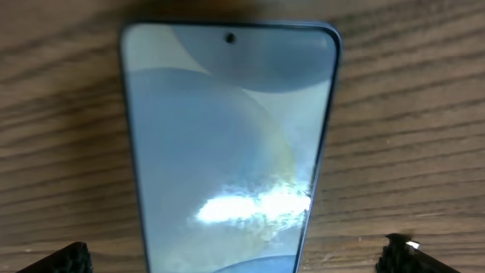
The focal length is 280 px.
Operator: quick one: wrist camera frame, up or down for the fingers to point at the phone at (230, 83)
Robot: Up.
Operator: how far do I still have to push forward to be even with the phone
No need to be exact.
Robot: About 3 centimetres.
